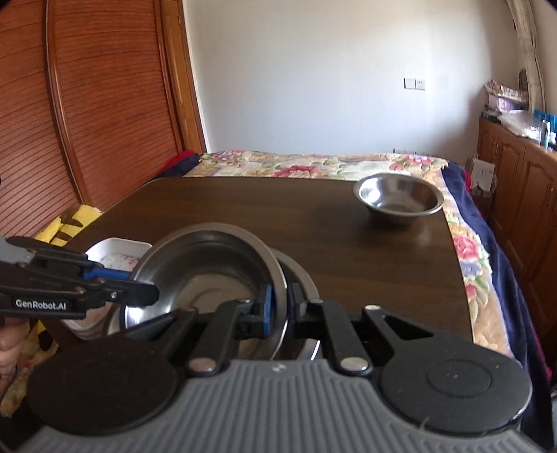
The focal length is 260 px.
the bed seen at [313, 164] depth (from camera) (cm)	131.2
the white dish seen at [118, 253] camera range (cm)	32.1
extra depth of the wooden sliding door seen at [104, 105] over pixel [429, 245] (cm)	55.2
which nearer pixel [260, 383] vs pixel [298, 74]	pixel [260, 383]
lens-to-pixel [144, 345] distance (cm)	6.0
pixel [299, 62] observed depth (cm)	176.8
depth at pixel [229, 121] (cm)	225.4
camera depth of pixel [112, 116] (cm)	90.1
